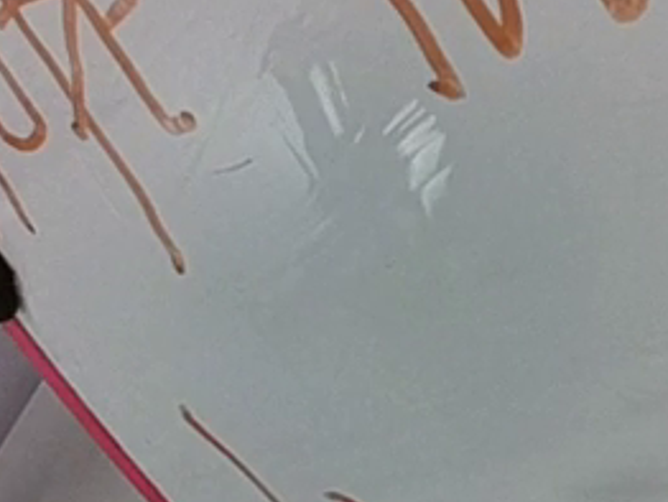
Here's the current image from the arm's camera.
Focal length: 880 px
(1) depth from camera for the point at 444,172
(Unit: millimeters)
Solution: About 125 millimeters from the camera.
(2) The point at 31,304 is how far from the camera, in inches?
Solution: Around 7.4 inches.
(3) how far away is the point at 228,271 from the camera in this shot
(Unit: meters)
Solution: Looks like 0.156 meters.
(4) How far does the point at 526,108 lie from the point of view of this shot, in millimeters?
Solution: It's about 114 millimeters away.
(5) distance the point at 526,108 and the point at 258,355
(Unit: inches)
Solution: It comes to 3.0 inches.
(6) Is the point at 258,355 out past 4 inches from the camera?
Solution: yes
